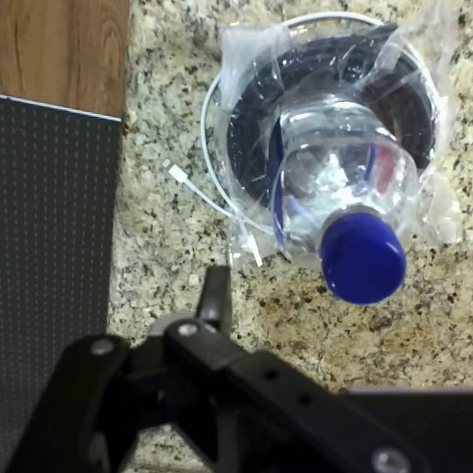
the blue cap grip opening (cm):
2.9
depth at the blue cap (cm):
17.1
